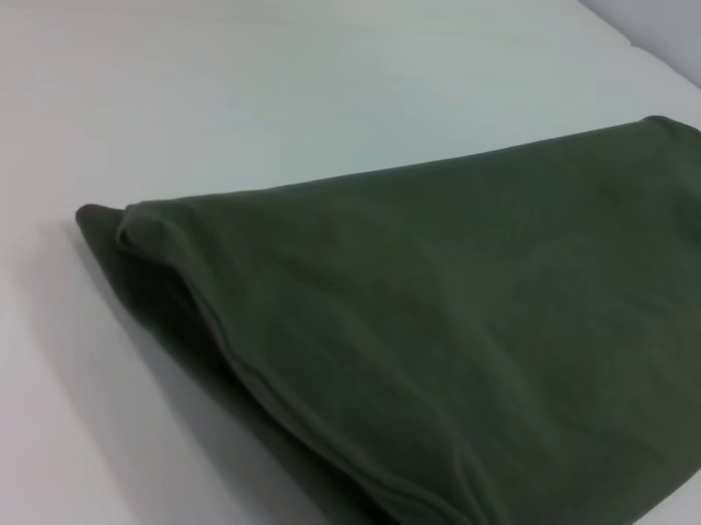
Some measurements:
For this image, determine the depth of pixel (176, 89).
38.6 centimetres
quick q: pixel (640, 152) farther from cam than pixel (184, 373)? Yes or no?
yes
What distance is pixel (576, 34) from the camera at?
82.0 centimetres
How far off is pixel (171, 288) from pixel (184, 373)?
3.7 centimetres
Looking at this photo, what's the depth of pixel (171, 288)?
26.7 centimetres
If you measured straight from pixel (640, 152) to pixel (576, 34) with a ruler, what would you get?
36.4 centimetres
